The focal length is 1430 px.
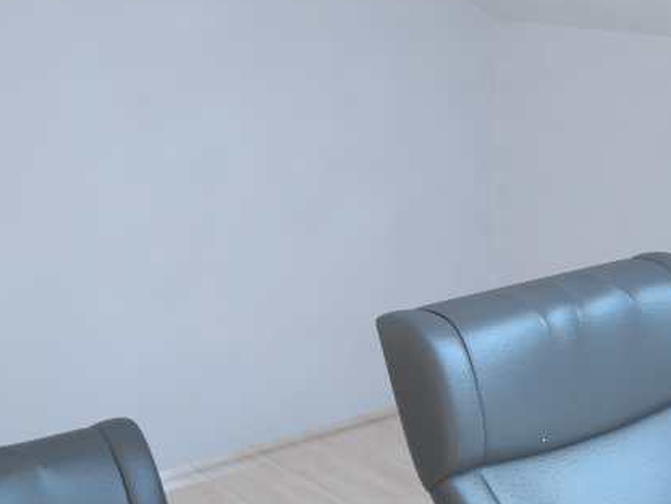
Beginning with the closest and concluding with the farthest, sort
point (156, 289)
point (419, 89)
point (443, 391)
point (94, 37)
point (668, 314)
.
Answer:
point (443, 391) → point (668, 314) → point (94, 37) → point (156, 289) → point (419, 89)

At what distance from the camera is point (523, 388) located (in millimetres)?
2618

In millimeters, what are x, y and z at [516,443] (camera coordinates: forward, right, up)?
(2618, 332, -351)

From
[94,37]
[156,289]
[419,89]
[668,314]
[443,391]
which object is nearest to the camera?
[443,391]

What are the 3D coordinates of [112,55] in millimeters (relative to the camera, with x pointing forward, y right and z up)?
(4662, -712, 631)

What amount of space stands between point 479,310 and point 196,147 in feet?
7.98

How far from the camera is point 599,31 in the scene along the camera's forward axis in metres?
5.08

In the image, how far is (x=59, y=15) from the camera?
4.53 metres

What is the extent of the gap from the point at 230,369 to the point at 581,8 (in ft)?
5.80

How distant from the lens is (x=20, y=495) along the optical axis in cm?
278

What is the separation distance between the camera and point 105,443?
291 centimetres

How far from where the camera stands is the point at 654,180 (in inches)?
196

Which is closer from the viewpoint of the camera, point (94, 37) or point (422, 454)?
point (422, 454)

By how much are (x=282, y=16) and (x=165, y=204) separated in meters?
0.77

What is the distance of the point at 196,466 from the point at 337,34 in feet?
5.28

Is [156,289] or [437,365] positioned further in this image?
[156,289]

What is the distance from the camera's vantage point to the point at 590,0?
475 centimetres

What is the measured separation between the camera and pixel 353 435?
17.8 ft

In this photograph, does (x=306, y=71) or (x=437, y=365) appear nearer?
(x=437, y=365)

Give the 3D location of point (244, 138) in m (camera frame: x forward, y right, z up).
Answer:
(5.00, -0.31, 0.40)

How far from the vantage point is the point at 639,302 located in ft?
9.17

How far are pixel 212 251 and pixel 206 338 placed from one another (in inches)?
12.2

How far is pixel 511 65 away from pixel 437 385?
3175 mm
